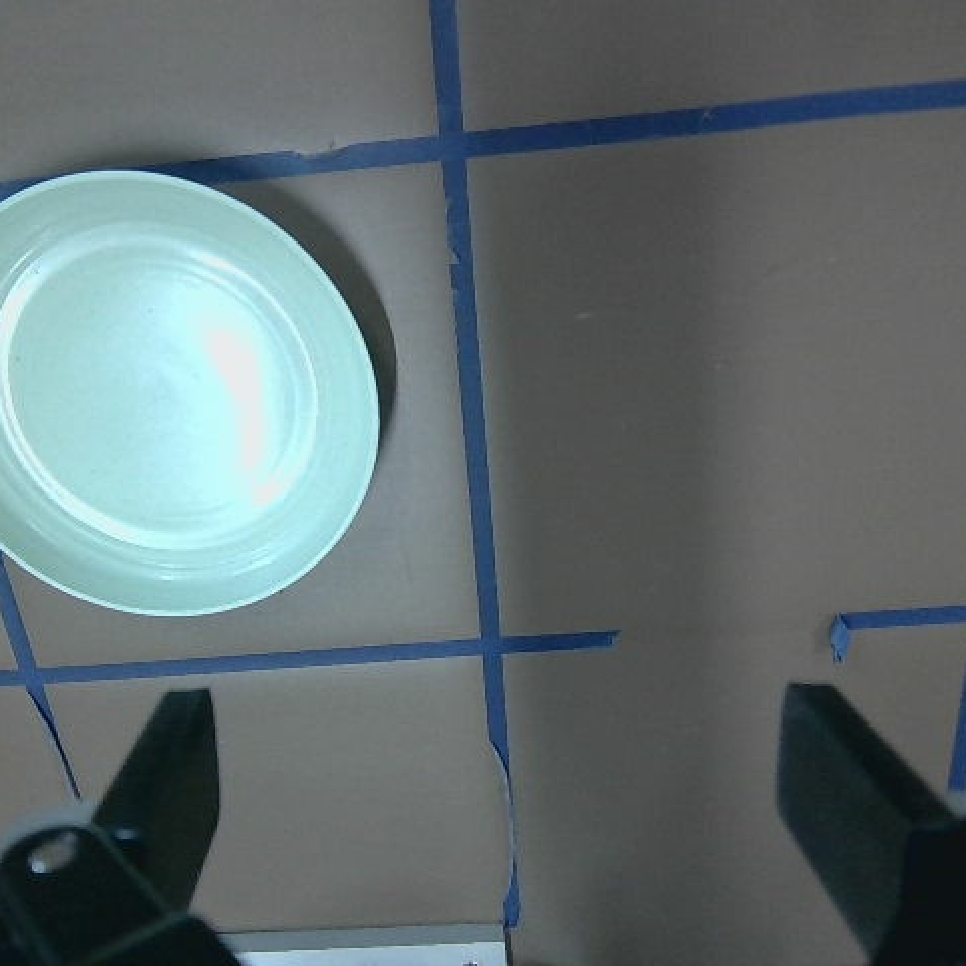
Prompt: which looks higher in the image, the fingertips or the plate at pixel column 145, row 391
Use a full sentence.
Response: The plate at pixel column 145, row 391 is higher in the image.

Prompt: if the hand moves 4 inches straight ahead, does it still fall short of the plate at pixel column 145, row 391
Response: yes

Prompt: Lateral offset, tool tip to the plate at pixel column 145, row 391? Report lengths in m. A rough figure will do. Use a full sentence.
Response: The lateral shift required before the jaws line up with the plate at pixel column 145, row 391 is 0.14 metres to the left.

